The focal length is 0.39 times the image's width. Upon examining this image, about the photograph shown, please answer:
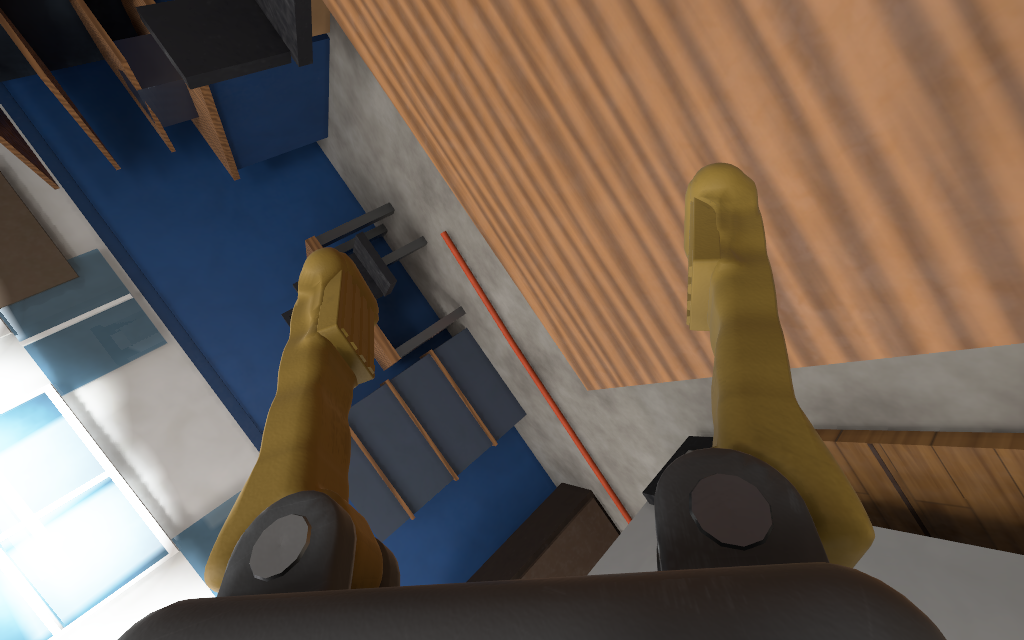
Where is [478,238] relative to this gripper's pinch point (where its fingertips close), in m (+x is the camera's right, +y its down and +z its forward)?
(-0.231, -0.536, 2.760)

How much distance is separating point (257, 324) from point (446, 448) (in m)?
1.98

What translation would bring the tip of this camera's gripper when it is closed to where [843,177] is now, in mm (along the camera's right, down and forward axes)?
(376, -139, 346)

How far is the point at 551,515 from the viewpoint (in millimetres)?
3855

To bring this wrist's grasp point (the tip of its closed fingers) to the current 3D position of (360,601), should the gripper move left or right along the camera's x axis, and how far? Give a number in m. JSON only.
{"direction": "left", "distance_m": 0.017}

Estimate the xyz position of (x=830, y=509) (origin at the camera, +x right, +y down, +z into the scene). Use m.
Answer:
(0.040, 0.024, 0.052)

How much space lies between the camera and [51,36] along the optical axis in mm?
2928

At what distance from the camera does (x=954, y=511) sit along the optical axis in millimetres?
1387

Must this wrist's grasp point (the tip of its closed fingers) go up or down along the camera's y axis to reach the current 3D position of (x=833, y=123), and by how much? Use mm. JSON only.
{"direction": "up", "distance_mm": 191}

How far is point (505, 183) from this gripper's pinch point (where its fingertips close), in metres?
0.86

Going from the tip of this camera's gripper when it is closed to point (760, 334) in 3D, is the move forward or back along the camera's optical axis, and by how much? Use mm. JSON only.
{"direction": "back", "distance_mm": 59}

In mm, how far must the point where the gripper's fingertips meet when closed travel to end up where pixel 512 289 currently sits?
2797

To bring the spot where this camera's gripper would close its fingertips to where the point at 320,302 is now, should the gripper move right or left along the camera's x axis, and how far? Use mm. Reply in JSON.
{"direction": "left", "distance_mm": 53}

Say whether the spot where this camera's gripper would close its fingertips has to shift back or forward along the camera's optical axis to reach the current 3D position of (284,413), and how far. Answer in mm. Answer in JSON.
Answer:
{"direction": "back", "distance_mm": 45}

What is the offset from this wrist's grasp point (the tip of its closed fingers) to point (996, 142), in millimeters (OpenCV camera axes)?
(438, -138, 248)

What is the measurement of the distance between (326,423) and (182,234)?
4557 mm

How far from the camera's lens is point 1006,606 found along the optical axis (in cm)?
97.6

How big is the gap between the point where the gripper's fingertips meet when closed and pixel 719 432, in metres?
0.09

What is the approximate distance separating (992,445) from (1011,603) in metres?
0.44

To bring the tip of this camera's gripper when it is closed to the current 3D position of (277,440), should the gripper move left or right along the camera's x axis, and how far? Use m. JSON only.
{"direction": "left", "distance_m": 0.047}
